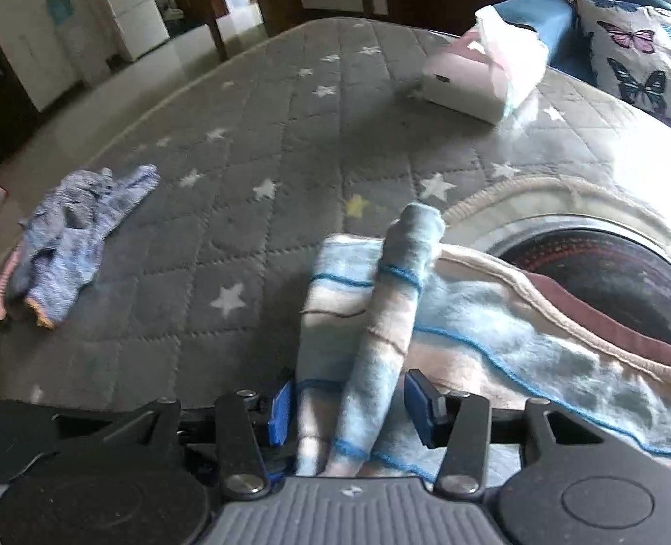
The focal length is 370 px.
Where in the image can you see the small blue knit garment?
(72, 239)

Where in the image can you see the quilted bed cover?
(264,155)

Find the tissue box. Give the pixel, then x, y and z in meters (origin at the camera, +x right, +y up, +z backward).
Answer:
(480, 77), at (0.120, 0.167, -0.260)

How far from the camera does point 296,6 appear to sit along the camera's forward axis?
2292mm

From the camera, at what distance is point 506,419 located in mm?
82

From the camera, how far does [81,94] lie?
307.6cm

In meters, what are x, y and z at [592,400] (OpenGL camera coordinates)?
(0.138, -0.068, -0.152)

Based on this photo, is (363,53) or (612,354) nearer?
(612,354)

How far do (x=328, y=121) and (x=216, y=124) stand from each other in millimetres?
132

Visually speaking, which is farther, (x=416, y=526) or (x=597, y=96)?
(x=597, y=96)

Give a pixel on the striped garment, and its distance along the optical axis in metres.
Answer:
(381, 337), 0.131 metres

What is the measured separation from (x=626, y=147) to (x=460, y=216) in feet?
0.698

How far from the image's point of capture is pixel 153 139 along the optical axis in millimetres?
386

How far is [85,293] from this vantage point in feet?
0.870

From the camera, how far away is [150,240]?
28.0cm

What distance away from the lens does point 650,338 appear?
0.160 m

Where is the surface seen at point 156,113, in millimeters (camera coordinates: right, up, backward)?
(-251, 224, -432)

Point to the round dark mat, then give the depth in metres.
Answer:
(647, 283), 0.183 metres

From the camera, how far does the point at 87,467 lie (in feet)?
0.164

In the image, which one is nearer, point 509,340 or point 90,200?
point 509,340

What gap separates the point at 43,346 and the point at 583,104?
58.5 centimetres

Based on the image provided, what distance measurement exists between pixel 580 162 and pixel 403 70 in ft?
0.731
